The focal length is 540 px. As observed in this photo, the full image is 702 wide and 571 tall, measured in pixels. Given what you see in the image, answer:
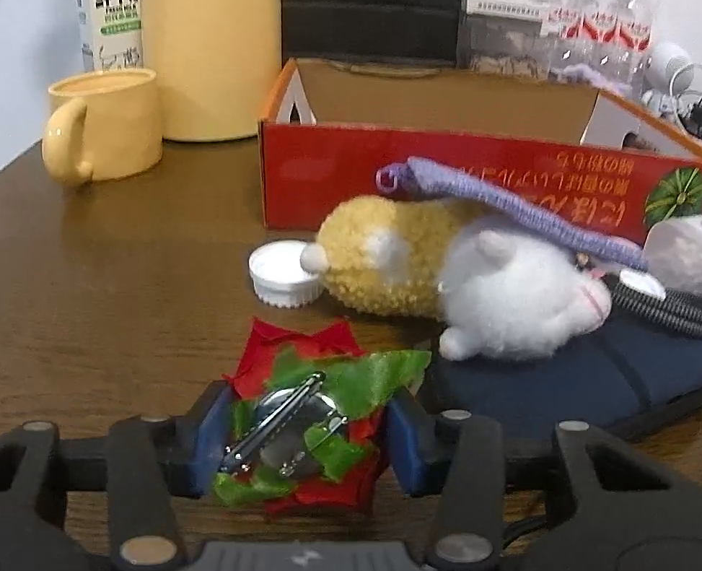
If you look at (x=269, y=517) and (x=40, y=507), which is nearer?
(x=40, y=507)

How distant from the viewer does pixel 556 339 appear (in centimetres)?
18.1

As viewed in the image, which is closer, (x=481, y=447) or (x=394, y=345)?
(x=481, y=447)

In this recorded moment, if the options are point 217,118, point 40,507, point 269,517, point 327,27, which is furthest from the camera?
point 327,27

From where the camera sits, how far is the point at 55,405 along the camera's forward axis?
7.88 inches

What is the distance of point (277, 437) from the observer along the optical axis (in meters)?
0.14

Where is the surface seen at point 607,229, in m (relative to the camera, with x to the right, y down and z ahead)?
(0.176, -0.036, 0.339)

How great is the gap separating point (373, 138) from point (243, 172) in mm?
156

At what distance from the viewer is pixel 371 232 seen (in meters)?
0.24

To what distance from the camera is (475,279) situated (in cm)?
18.4

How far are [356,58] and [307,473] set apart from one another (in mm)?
560

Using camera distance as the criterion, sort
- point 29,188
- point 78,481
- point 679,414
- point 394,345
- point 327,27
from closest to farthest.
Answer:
point 78,481
point 679,414
point 394,345
point 29,188
point 327,27

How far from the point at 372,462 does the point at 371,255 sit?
0.11 metres

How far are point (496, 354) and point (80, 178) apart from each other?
0.34 m

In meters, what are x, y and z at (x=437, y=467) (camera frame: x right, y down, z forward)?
(0.018, 0.036, 0.103)

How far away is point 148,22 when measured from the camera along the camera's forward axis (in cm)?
43.2

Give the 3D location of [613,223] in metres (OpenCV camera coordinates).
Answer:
(0.181, -0.040, 0.336)

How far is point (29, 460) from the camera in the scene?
77 millimetres

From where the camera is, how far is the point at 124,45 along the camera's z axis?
51.5cm

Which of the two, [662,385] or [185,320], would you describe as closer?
[662,385]

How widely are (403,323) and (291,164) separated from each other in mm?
119

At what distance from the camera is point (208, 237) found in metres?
0.33

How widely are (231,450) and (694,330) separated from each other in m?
0.20
